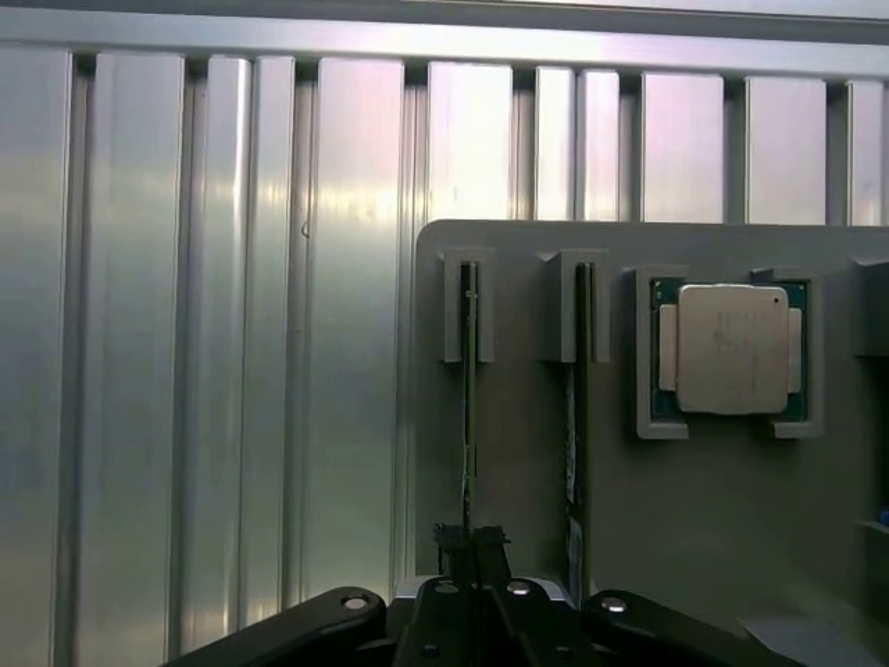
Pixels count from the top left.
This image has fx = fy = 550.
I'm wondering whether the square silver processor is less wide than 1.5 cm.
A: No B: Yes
A
